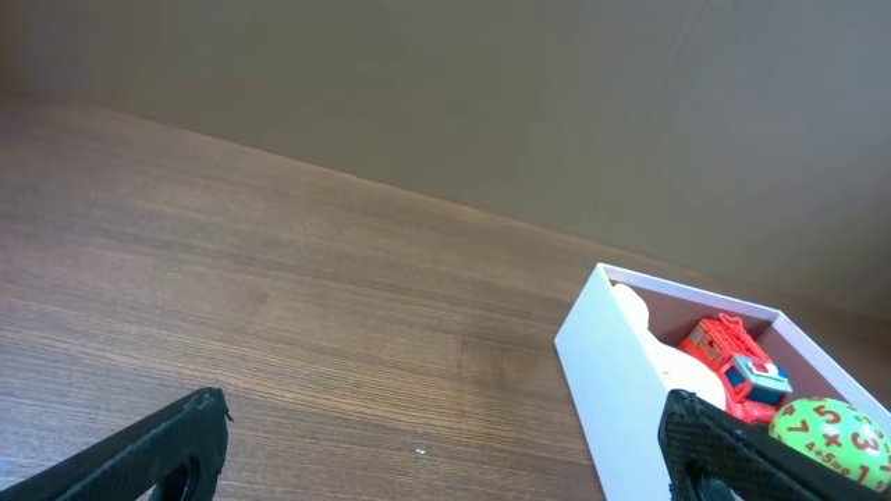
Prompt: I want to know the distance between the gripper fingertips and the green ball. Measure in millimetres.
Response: about 339 mm

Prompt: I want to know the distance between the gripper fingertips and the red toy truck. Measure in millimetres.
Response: about 374 mm

